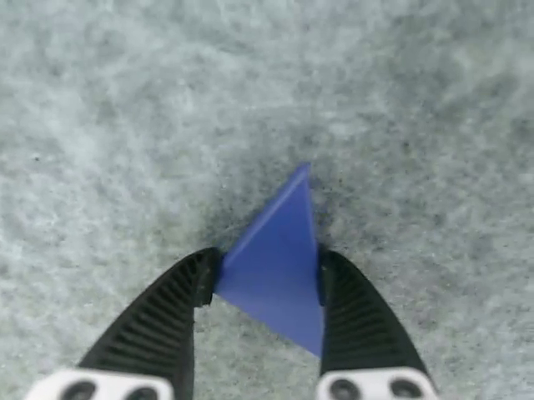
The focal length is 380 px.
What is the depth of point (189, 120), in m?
0.10
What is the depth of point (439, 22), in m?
0.10
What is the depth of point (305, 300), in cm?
11.7
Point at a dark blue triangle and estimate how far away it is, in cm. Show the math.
Location: (279, 258)
Opposite edges: (220, 266), (317, 259)
Size in the image = √((317 − 220)² + (266 − 259)²) = 97 px
True size ≈ 2.9 cm
Depth = focal length × true size / size in the image = 380 × 2.9 / 97 = 11.4 cm
